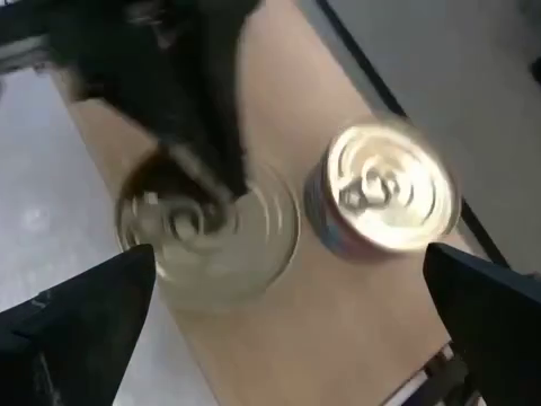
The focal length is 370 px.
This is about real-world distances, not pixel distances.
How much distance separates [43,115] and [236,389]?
0.321 metres

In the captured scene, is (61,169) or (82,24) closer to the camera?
(82,24)

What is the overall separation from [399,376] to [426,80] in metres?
1.835

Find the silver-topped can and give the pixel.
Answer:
(211, 241)

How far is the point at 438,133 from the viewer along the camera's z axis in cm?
166.1

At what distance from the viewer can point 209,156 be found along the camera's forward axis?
0.420 feet

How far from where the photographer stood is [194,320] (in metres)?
0.182

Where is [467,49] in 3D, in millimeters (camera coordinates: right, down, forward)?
(1046, -818, 1946)

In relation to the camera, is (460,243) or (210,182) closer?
(210,182)

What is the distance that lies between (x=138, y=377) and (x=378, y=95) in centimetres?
159.0

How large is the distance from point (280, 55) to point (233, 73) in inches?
6.04

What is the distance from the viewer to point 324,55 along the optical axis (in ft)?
0.905

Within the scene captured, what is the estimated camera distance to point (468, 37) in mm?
1983

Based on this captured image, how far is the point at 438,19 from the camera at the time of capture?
197.1 cm

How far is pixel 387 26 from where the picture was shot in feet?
6.013

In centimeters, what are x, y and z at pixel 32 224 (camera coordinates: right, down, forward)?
(-20.7, 1.9, 31.2)

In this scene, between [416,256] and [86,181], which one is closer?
[416,256]

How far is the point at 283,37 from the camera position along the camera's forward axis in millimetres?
272
